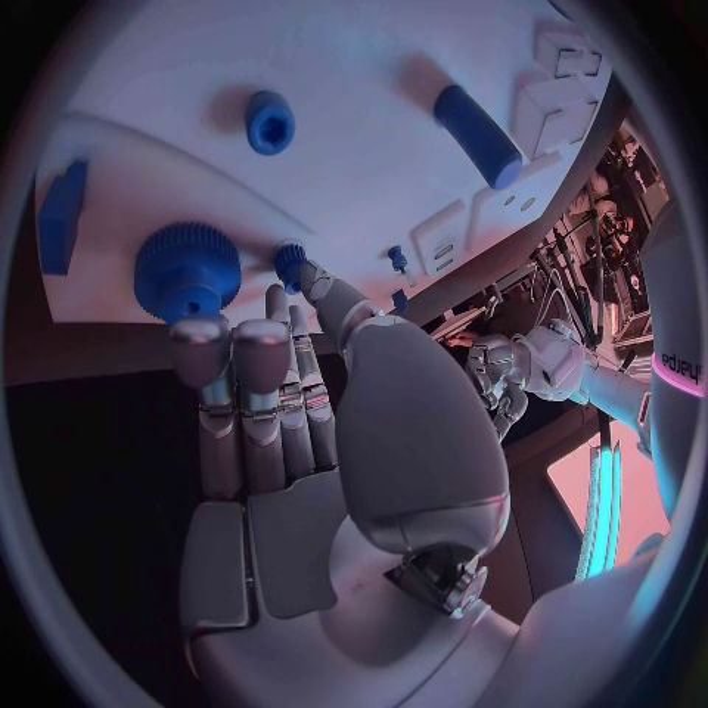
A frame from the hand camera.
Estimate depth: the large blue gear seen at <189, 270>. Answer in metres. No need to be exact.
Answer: Approximately 0.07 m.
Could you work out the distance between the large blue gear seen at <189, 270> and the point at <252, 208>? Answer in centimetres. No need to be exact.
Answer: Approximately 4 cm.
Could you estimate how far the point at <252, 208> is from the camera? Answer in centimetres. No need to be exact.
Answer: Approximately 8 cm.
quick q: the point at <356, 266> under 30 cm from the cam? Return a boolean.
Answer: True
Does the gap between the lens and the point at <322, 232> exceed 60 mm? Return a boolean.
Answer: True
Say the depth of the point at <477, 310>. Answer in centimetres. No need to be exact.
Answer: Approximately 135 cm.
